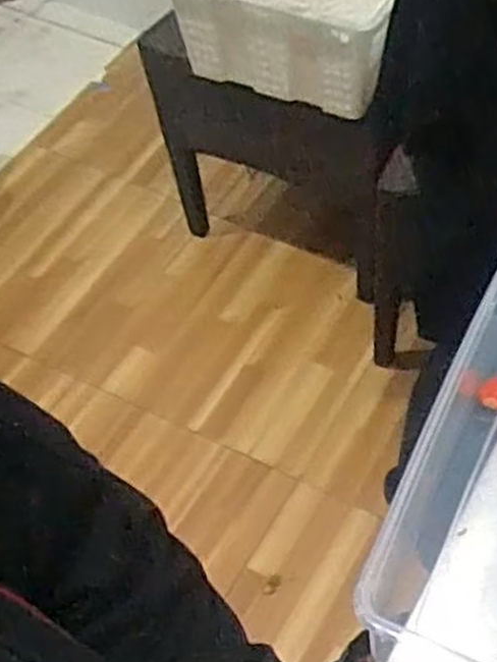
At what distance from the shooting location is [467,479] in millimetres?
624

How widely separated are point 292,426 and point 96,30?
1.21 metres

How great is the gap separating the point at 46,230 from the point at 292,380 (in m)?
0.67

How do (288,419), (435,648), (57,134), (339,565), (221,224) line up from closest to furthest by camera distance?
(435,648) < (339,565) < (288,419) < (221,224) < (57,134)

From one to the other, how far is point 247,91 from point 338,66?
0.17 meters

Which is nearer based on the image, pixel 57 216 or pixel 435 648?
pixel 435 648

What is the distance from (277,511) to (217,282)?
1.749 ft

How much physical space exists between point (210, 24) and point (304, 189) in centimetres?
36.7

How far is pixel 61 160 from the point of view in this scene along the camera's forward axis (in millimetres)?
2045

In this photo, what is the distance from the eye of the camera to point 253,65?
1365mm

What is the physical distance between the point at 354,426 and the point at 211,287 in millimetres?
442

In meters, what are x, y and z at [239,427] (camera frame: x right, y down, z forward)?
(-0.015, 0.185, 1.570)

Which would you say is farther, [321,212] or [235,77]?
[321,212]

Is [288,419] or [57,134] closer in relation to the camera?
[288,419]

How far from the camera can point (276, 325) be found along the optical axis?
1701mm

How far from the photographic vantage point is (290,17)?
1.28 metres

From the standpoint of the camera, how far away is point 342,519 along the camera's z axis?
142.9 cm

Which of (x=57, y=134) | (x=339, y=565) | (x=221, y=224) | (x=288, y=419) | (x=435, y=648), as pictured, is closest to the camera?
(x=435, y=648)

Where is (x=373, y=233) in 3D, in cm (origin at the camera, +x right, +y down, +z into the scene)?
(25.1, -18.7, 167.5)

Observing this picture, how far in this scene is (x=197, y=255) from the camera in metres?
1.83

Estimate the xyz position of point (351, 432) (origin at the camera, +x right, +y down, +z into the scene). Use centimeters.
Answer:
(19.3, 19.0, 152.3)

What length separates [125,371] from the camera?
167.7cm

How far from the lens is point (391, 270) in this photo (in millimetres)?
1688
